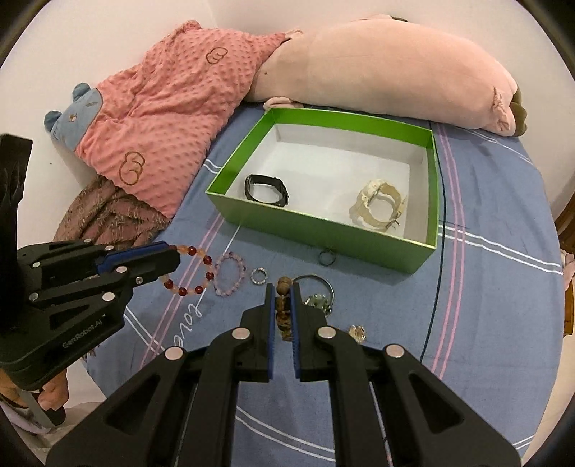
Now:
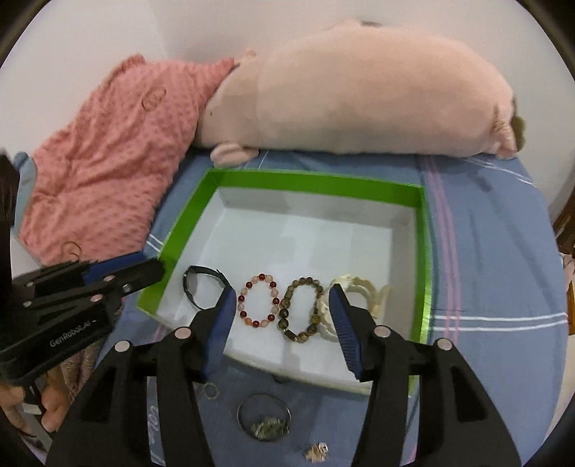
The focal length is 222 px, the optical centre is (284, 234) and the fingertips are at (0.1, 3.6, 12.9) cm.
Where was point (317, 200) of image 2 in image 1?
[353, 137]
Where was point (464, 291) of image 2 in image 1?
[467, 216]
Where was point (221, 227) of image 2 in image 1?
[275, 154]
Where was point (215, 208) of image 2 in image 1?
[270, 140]
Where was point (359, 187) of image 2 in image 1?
[384, 127]
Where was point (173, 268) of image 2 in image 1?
[235, 177]
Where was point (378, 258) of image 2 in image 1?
[400, 178]
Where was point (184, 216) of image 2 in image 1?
[245, 142]
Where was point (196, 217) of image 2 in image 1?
[255, 143]
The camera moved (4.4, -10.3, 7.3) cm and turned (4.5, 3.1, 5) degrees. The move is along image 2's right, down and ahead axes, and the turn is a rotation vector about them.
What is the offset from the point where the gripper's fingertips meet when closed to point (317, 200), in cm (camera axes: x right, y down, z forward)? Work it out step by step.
In image 1: (353, 137)
Lens distortion: too large to triangulate
Depth ≈ 27.6 cm
Right of the camera = (x - centre x) × depth / focal length = (317 - 284) × 27.6 / 222 = 4.1 cm
Down from the camera = (y - centre y) × depth / focal length = (200 - 234) × 27.6 / 222 = -4.2 cm
Offset = (right, down, depth) - fingertips = (4.1, -4.2, 27.6) - (0.1, 3.6, 12.9) = (4.0, -7.8, 14.7) cm
If I closed now, would that point be between the fingertips? no
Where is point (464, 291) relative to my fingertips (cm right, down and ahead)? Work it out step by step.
In image 1: (467, 216)
Lens distortion: too large to triangulate
Depth ≈ 19.8 cm
Right of the camera ≈ 22.2 cm
Down from the camera ≈ 7.1 cm
Offset = (right, down, depth) - fingertips = (22.2, 7.1, 19.8) - (0.1, 3.6, 12.9) = (22.1, 3.5, 6.9) cm
If I closed now, would that point be between the fingertips? no
